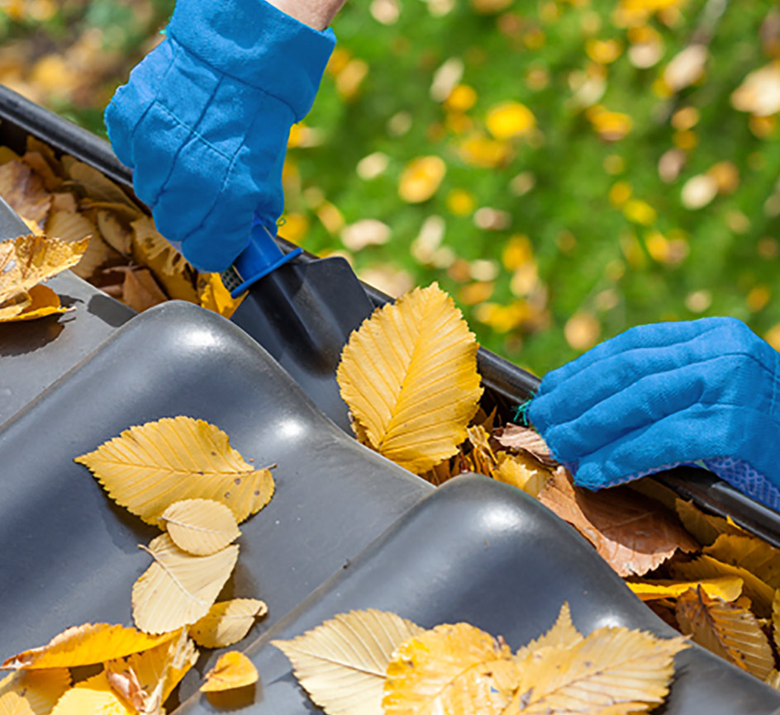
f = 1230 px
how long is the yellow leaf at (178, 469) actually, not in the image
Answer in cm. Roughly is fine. Looks like 11 cm.
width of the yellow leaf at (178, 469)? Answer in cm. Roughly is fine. 6 cm or so.
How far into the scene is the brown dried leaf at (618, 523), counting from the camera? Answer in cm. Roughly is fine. Its depth is about 76 cm.
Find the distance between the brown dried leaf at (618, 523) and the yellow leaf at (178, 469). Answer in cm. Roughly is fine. I'd say 27 cm.
